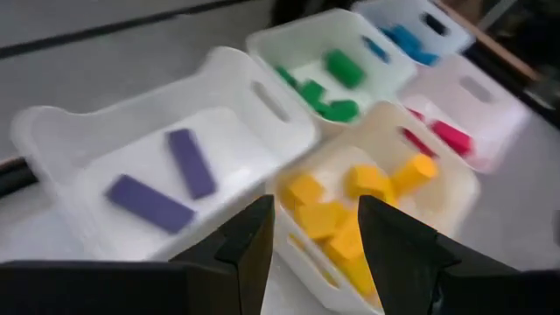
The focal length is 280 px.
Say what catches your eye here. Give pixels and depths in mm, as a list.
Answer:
- white bins (262,96): 299 mm

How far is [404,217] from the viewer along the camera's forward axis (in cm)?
8.2

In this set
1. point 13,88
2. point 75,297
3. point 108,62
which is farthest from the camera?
point 108,62

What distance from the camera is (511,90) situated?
1.920 ft

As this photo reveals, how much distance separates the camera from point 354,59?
0.424m

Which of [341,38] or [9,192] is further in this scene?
[341,38]

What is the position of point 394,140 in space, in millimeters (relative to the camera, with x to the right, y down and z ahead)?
(132, -24, 336)

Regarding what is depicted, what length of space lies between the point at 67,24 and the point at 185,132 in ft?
0.782

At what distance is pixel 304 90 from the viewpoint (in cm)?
37.6

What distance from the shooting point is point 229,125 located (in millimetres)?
335

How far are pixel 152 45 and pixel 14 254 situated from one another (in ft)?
0.934

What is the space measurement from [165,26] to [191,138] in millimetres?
220

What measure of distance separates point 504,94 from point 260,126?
1.170 ft

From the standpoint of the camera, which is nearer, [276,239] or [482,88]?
[276,239]

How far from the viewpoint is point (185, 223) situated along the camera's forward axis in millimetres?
263

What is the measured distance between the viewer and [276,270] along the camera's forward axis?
0.884 ft

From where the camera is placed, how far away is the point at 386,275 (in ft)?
0.263

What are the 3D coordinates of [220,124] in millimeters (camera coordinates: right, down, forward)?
(-72, -42, 332)
